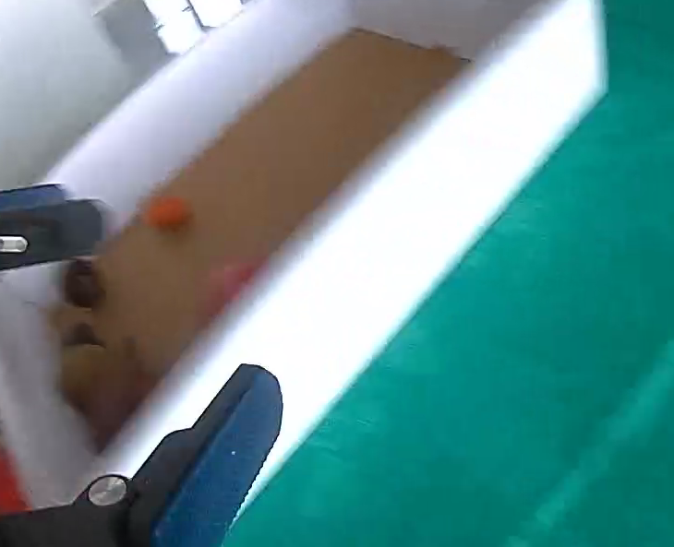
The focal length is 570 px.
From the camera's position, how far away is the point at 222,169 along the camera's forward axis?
472 millimetres

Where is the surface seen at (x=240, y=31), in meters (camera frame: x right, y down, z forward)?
(-0.100, -0.219, 0.495)

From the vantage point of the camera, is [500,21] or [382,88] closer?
[500,21]

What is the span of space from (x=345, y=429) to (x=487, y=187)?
0.528ft

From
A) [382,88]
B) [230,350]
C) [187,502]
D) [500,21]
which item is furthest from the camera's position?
[382,88]

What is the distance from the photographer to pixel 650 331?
251 mm

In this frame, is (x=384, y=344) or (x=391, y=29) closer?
(x=384, y=344)

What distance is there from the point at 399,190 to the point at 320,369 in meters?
0.101

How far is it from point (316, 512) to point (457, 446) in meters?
0.080

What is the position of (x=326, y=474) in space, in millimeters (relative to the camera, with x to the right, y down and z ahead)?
(-10, 103, 281)

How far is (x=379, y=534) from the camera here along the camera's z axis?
0.252 m

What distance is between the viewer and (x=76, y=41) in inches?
49.42

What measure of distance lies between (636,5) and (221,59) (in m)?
0.383

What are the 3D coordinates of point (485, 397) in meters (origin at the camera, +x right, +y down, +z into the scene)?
(0.071, 0.062, 0.271)

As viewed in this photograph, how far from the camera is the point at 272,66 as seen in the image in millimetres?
518

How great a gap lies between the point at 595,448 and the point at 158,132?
44.7 cm

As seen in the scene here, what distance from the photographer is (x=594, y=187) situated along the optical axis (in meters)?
0.314

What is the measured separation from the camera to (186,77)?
1.633 ft

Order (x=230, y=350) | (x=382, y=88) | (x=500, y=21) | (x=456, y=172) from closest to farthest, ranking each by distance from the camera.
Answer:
(x=230, y=350) < (x=456, y=172) < (x=500, y=21) < (x=382, y=88)

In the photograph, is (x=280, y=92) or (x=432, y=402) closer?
(x=432, y=402)

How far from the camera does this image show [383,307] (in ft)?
1.005

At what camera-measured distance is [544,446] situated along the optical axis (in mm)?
244

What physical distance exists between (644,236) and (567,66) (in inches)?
4.93
